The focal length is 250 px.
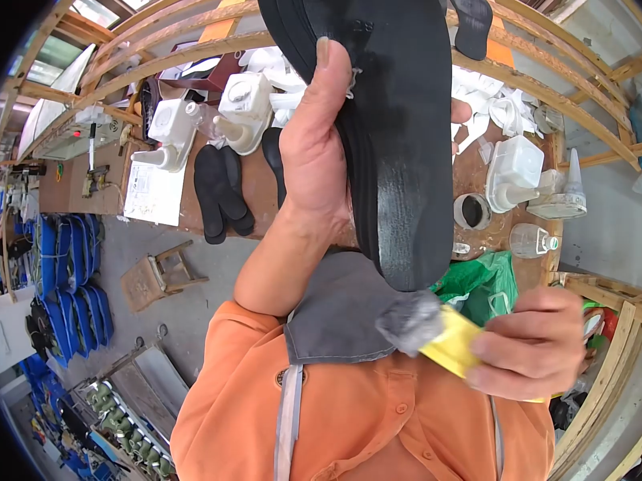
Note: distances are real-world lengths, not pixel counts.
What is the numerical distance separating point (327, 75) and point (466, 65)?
0.333 meters

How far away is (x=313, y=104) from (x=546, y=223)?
2.653ft

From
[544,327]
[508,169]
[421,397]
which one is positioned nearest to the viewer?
[544,327]

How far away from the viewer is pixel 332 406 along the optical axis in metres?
0.171

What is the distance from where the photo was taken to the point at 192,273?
1380mm

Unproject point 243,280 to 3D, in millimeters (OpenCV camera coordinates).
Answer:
(-92, 47, 283)

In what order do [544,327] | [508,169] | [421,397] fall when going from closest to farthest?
[544,327], [421,397], [508,169]

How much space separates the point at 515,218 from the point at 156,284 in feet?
4.690

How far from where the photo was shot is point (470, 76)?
18.33 inches

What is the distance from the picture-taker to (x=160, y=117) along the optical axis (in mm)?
524

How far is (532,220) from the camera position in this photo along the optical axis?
53.3cm

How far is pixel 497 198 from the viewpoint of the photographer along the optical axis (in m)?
0.506

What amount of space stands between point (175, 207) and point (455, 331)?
30.51 inches

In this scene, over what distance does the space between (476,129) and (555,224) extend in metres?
0.409

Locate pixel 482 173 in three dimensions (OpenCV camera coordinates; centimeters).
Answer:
(43.1, -18.8, 55.0)

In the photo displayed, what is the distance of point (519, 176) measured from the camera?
0.441m

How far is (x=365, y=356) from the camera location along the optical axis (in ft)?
0.693

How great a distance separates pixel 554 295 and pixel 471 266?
54.0 cm

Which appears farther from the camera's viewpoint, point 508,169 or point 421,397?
point 508,169

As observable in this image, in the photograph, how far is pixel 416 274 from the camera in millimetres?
141

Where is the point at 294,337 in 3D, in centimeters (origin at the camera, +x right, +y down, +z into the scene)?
(-2.9, 10.0, 24.3)

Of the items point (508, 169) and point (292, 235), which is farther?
point (508, 169)

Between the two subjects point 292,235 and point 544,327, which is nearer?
point 544,327
